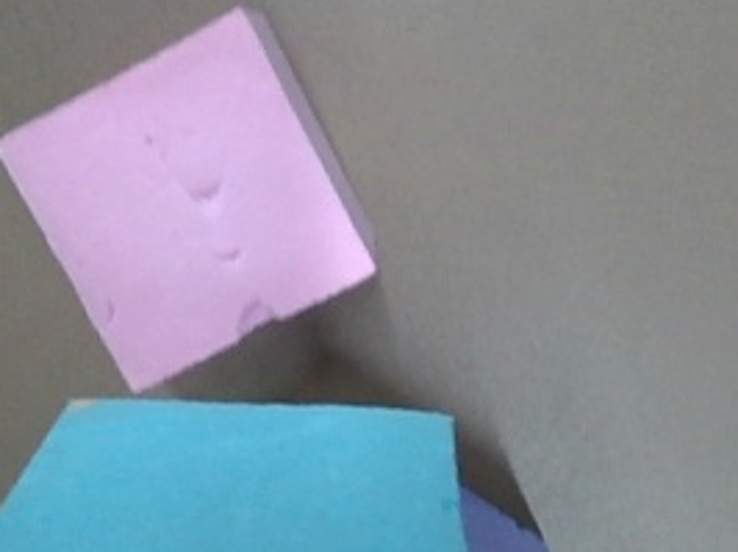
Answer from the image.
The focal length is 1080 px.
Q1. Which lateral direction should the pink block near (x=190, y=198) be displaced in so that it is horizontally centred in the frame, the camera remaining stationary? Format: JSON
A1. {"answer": "right"}

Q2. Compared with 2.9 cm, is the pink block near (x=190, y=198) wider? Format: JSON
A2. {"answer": true}

